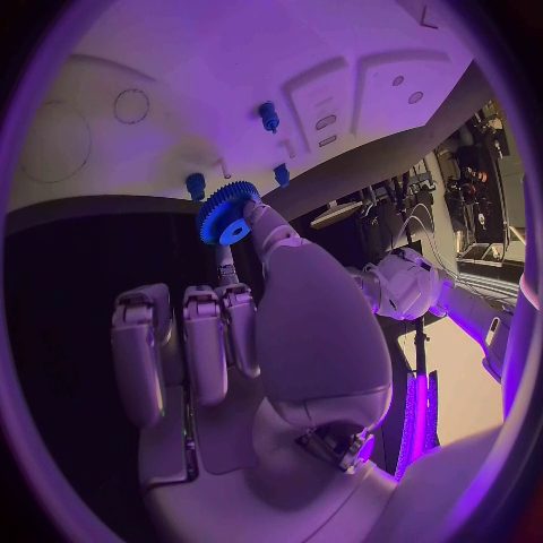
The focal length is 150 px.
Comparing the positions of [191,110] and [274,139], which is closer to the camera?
[191,110]

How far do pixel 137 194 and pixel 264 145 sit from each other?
0.149 meters

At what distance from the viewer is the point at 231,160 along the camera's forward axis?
155mm

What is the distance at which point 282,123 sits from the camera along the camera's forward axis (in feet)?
0.417

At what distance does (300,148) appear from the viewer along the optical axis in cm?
17.9

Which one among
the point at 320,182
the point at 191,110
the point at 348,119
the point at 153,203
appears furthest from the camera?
the point at 320,182

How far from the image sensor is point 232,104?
0.089 meters

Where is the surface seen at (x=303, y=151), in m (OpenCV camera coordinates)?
(0.051, -0.135, 0.186)

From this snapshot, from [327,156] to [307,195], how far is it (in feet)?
0.634

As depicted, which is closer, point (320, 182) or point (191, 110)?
point (191, 110)

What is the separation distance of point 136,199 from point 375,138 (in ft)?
1.143

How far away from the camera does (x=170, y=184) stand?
0.469 feet

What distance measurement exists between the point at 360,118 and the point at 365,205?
1.349 meters

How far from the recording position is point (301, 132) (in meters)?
0.145

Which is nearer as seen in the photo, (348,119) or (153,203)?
(348,119)

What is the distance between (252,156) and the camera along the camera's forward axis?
165 mm

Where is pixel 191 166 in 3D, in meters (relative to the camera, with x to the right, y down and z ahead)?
(-0.079, -0.088, 0.136)

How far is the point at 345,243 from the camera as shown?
2193mm

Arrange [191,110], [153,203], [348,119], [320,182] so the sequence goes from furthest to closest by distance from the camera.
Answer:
[320,182] > [153,203] > [348,119] > [191,110]

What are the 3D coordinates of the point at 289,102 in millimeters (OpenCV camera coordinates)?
(19, -118, 101)

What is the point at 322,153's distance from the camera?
0.641ft

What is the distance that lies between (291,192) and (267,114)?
0.838ft

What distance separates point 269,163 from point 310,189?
0.699 feet
